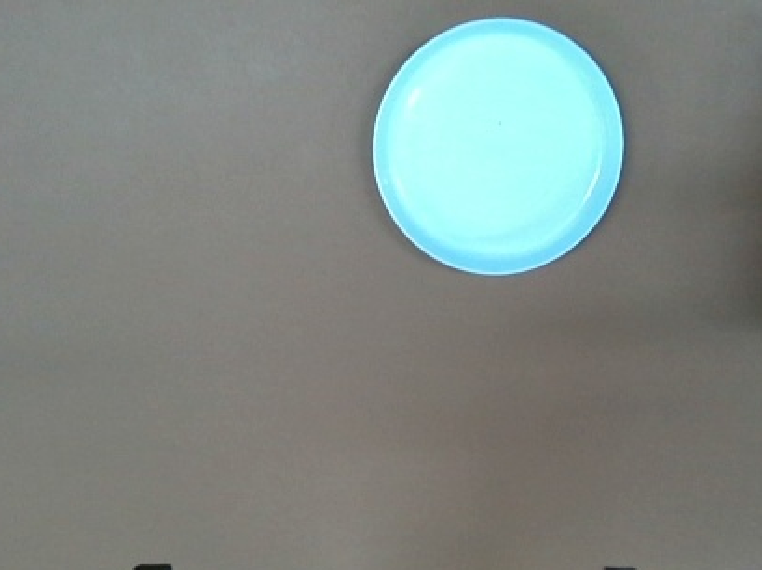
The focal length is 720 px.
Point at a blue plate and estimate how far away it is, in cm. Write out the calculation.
Location: (498, 136)
Endpoints: (408, 237), (588, 56)
Span in pixels = √((588 − 408)² + (237 − 56)²) = 255 px
Actual span ≈ 18.6 cm
Depth = focal length × actual span ÷ span in pixels = 720 × 18.6 ÷ 255 = 52.5 cm
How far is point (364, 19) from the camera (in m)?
0.530
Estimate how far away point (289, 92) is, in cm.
54.8
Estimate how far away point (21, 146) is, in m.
0.570
